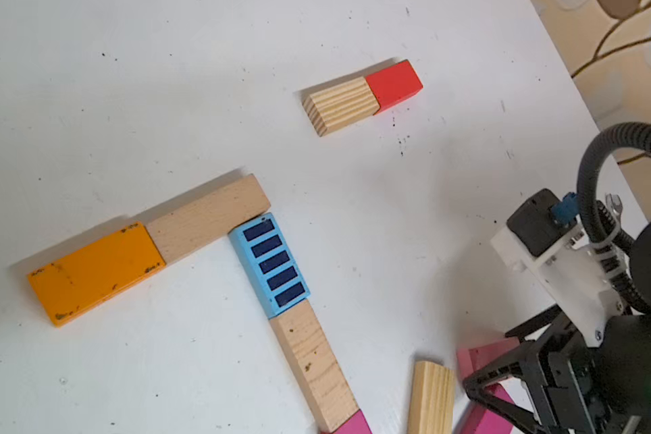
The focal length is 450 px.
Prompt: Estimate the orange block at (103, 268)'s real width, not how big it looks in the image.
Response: Close to 2.8 cm.

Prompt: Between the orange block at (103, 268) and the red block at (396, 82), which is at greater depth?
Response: The red block is the more distant one.

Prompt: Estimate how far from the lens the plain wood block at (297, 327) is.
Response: 28.2 cm or so.

